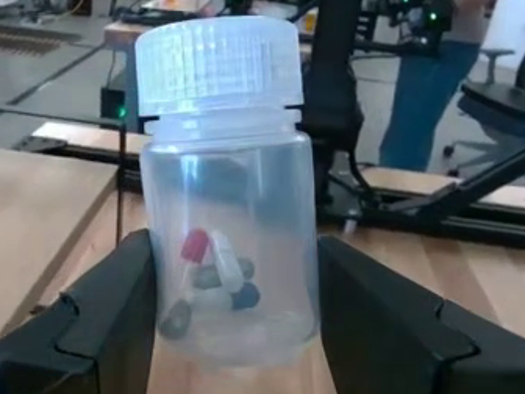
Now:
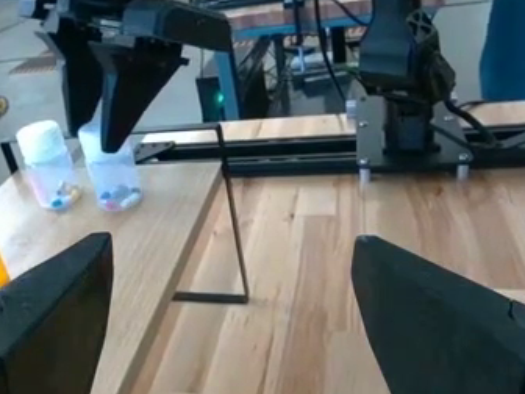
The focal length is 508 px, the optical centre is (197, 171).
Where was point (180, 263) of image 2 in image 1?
[51, 268]
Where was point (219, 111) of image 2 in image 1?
[118, 125]
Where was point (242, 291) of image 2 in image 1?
hidden
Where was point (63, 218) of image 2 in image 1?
out of view
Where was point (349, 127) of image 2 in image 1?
hidden
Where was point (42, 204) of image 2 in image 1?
out of view
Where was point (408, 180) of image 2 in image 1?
hidden
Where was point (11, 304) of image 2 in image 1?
on the gripper
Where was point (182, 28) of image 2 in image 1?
moved
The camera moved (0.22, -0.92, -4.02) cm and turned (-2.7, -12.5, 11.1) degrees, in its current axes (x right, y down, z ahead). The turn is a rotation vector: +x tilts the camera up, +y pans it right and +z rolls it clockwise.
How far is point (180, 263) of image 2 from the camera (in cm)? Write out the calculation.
Match in image 1: (51, 268)
Lens distortion: small
With the camera's turn undone = (51, 268) rotated by (2.7, 12.5, -11.1) degrees = (184, 255)
Disparity in y = 255 - 263 = -8 px, too small to triangulate
Estimated depth ~ 30.3 cm
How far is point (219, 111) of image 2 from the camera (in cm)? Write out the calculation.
Match in image 1: (118, 125)
Lens distortion: small
With the camera's turn undone = (118, 125) rotated by (2.7, 12.5, -11.1) degrees = (219, 107)
Disparity in y = 107 - 111 = -4 px, too small to triangulate
Estimated depth ~ 215.0 cm
